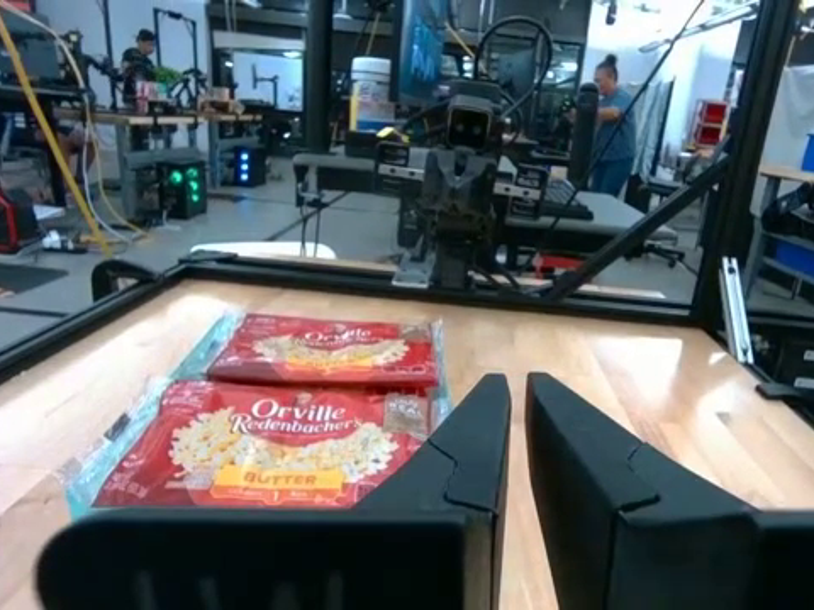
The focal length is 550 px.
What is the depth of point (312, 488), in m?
0.269
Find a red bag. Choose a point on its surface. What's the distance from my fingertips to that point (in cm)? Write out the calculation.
Where the fingertips would meet: pixel (520, 406), depth ≈ 11.0 cm
Red bag: pixel (282, 349), depth ≈ 40.4 cm
Ahead = object depth - fingertip depth = 40.4 - 11.0 = 29.4 cm
Right of the fingertips ≈ -14.8 cm
Down from the fingertips ≈ 1.0 cm
Distance = √(ahead² + right² + down²) = √(29.4² + (-14.8)² + 1.0²) = 32.9 cm
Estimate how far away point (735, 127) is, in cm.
70.1
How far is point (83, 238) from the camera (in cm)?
366.2
